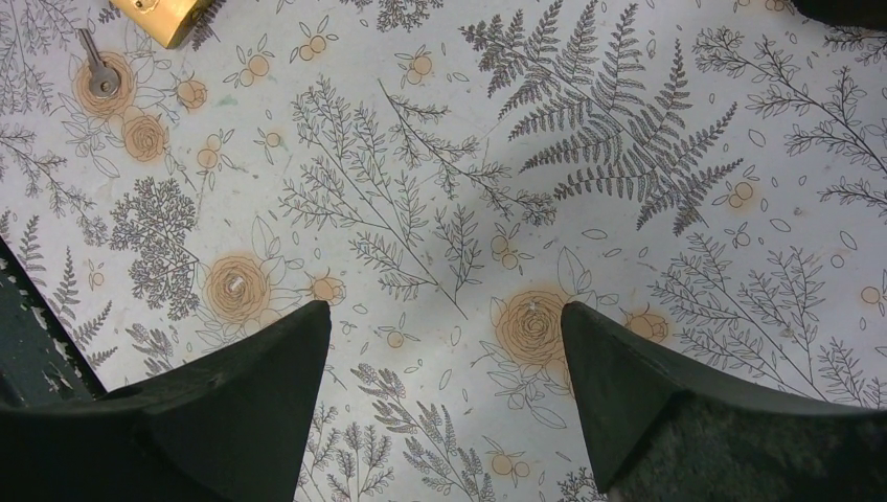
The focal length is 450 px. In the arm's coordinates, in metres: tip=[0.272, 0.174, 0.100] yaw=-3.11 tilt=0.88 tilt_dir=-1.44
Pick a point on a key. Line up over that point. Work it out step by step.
Key: at (103, 75)
Spot straight below the gripper: (470, 289)
Gap right in the image ≈ -0.216 m
Gap up in the image ≈ 0.127 m
Image right, in the arm's axes = (cos(yaw), sin(yaw)) = (cos(-3.11), sin(-3.11)) = (-1.000, -0.032)
Image up, in the arm's axes = (-sin(yaw), cos(yaw)) = (0.032, -1.000)
Move = gap right * image right + gap up * image up = -0.216 * (-1.000, -0.032) + 0.127 * (0.032, -1.000) = (0.220, -0.120) m
Goal = tip + move = (0.272, 0.174) + (0.220, -0.120) = (0.492, 0.054) m
Length of the move = sqrt(0.220^2 + (-0.120)^2) = 0.251 m
Lined up to begin with (within 0.02 m)? 0.251 >= 0.02, so no
